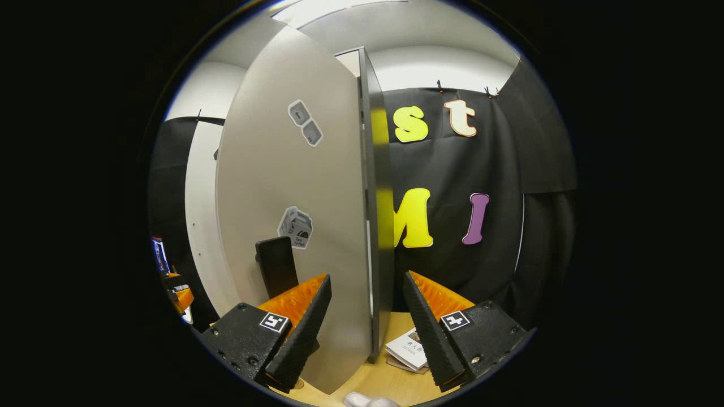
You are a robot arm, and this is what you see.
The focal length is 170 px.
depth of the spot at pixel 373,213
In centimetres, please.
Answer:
31.9 cm
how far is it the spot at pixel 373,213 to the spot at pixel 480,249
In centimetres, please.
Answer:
78.2 cm
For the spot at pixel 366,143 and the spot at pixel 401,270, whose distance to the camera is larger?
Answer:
the spot at pixel 401,270
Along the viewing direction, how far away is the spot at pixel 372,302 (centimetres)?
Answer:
35.5 cm
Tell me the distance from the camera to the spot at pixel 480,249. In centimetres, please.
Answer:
74.5 cm
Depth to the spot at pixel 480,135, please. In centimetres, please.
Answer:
65.7 cm
